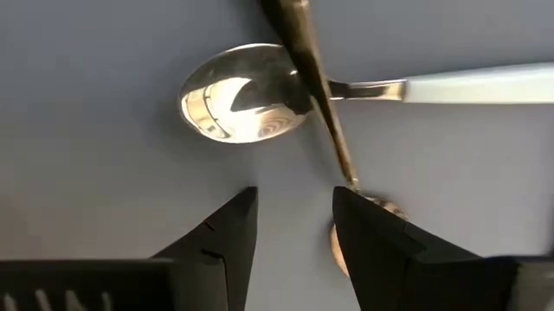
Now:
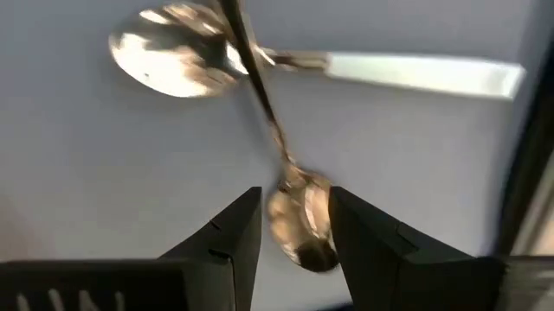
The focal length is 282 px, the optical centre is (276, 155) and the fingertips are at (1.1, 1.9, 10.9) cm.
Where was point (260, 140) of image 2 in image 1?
[327, 174]
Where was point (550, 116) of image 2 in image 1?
out of view
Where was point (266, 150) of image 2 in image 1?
[331, 183]
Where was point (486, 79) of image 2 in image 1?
out of view
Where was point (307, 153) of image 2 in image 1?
[372, 179]
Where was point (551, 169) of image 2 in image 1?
out of view
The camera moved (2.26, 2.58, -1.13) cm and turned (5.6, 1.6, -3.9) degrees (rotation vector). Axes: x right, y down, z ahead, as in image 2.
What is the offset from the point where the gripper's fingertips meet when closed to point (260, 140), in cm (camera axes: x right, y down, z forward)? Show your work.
Match in image 1: (327, 174)
Lens distortion: small
Without the rotation = (327, 174) rotated by (-5.6, -1.6, 3.9) degrees = (317, 205)
Parallax in y = 205 − 140 = 65 px
Pixels from centre = 205 − 155 = 50 px
Depth = (focal length × move down − pixels from centre × move ahead) / parallax = (282 × 2.58 − 50 × (-1.13)) / 65 = (727.56 − (-56.5)) / 65 = 784.06 / 65 = 12.1 cm
Right of the camera = (x − centre x) × depth / focal length = (260 − 276) × 12.1 / 282 = -0.7 cm
Down from the camera = (y − centre y) × depth / focal length = (140 − 155) × 12.1 / 282 = -0.6 cm
Offset = (right, down, depth) − fingertips = (-0.7, -0.6, 12.1) − (1.1, 1.9, 10.9) = (-1.8, -2.5, 1.2) cm
Is that point where the fingertips would close? no
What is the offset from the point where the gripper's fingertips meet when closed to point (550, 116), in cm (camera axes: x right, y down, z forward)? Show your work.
Match in image 1: out of view, so can't triangulate
Depth ≈ 13.6 cm
Right of the camera ≈ 13.4 cm
Down from the camera ≈ -1.9 cm
Offset = (right, down, depth) − fingertips = (13.4, -1.9, 13.6) − (1.1, 1.9, 10.9) = (12.3, -3.8, 2.7) cm
Is that point where the fingertips would close? no
